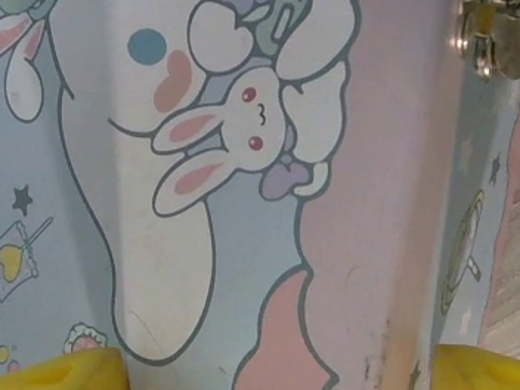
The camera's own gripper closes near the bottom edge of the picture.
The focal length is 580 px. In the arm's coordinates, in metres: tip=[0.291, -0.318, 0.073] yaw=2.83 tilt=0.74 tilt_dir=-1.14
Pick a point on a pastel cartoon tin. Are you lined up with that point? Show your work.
Pastel cartoon tin: at (231, 102)
Spot straight below the gripper: (268, 375)
Error right in the picture: about 0.002 m
Error up in the picture: about 0.042 m
Picture right, in the arm's axes = (cos(yaw), sin(yaw)) = (cos(2.83), sin(2.83)) = (-0.952, 0.307)
Picture up, in the arm's axes = (-sin(yaw), cos(yaw)) = (-0.307, -0.952)
Move = error right * picture right + error up * picture up = 0.002 * (-0.952, 0.307) + 0.042 * (-0.307, -0.952) = (-0.015, -0.039) m
Target = tip + move = (0.291, -0.318) + (-0.015, -0.039) = (0.276, -0.357) m
Distance to move = sqrt((-0.015)^2 + (-0.039)^2) = 0.042 m
Lined up (within 0.02 m)? 0.042 >= 0.02, so no
